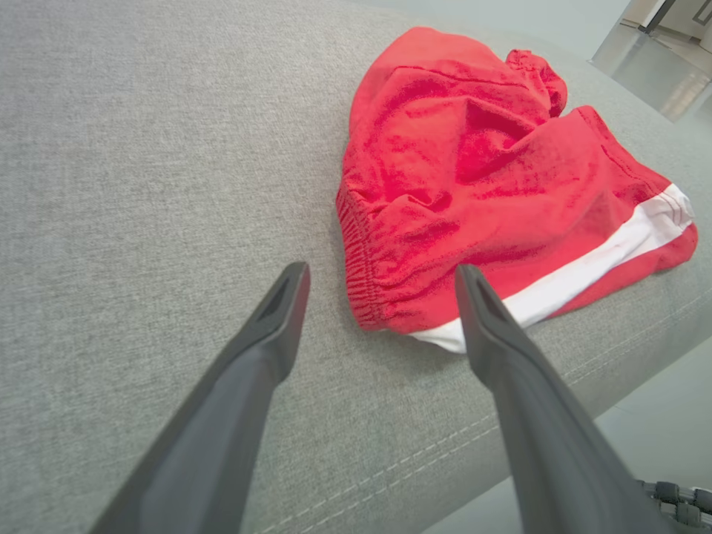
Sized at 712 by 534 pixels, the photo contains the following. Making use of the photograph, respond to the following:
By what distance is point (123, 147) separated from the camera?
0.579 ft

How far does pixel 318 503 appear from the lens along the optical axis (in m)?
0.135

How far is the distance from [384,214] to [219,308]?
78 millimetres

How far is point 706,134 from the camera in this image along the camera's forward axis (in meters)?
1.803

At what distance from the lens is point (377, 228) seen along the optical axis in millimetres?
146

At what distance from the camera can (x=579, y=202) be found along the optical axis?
20.7cm

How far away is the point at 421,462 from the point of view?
5.99 inches

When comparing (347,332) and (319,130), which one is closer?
(347,332)

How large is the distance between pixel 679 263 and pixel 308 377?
0.973ft

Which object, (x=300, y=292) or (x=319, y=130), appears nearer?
(x=300, y=292)

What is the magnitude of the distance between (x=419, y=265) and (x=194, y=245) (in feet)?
0.322

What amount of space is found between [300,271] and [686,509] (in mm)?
482

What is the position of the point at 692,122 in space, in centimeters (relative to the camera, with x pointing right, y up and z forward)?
(190.3, 82.0, 186.9)

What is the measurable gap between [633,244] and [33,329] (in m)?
0.334

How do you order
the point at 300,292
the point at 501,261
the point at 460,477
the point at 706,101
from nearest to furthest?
the point at 300,292, the point at 460,477, the point at 501,261, the point at 706,101

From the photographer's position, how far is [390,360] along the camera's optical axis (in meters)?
0.164

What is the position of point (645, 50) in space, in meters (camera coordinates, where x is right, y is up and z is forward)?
(2.351, 1.763, 2.683)

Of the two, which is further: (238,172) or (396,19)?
(396,19)

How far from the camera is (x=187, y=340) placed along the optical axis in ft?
0.468

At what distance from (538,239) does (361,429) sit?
0.129m

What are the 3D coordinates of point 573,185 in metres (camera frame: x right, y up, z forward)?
(0.139, 0.052, 0.221)

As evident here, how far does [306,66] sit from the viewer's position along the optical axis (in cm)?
26.2

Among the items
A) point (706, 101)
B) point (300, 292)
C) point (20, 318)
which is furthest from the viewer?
point (706, 101)
